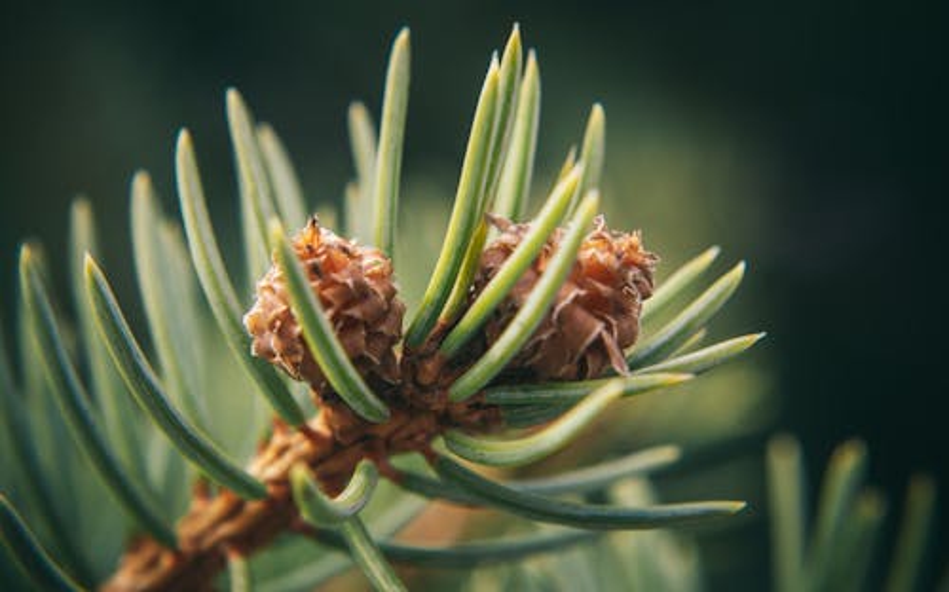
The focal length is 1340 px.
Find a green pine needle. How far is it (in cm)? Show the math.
Position in the image: (583, 509)
Edge pixels: (435, 467), (735, 513)
Size in the image = √((735 - 435)² + (513 - 467)²) = 304 px
Actual size ≈ 1.8 cm
Depth = focal length × actual size / size in the image = 1340 × 1.8 / 304 = 7.9 cm
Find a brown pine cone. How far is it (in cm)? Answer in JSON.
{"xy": [576, 304], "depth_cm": 7.9}
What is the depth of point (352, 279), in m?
0.080
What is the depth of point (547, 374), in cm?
8.1
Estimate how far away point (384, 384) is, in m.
0.084
